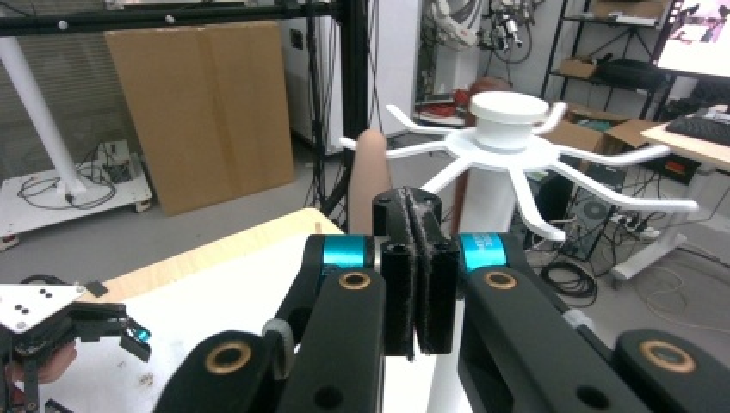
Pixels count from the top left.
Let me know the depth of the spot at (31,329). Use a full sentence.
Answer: The spot at (31,329) is at a depth of 0.357 m.
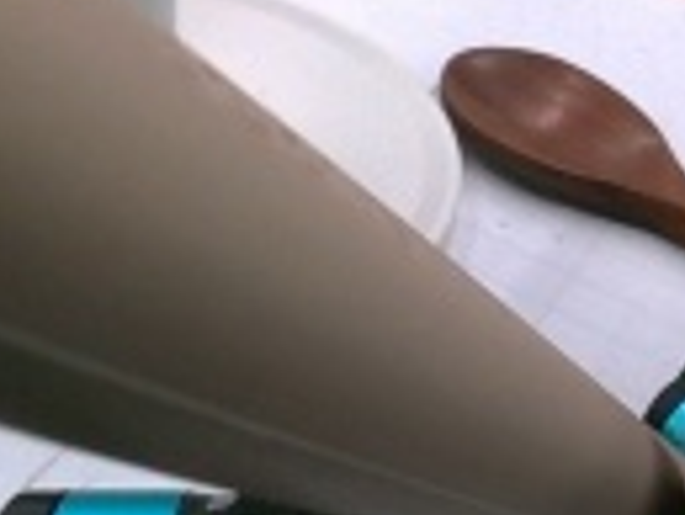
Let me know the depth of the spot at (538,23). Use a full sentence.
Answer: The spot at (538,23) is at a depth of 0.503 m.
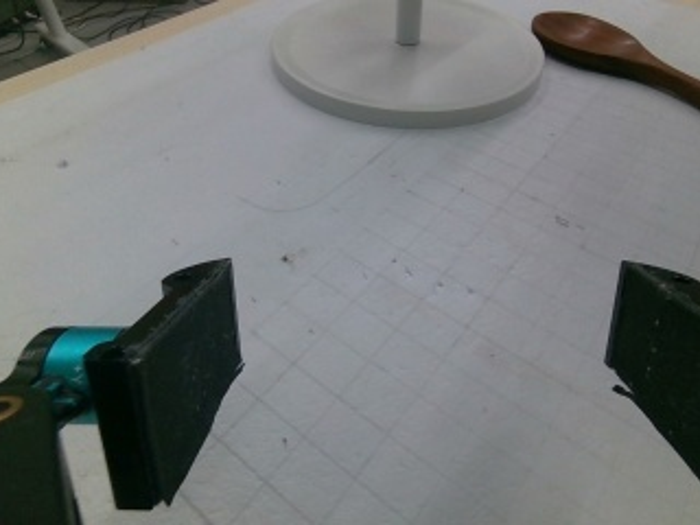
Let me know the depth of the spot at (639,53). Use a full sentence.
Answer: The spot at (639,53) is at a depth of 0.345 m.
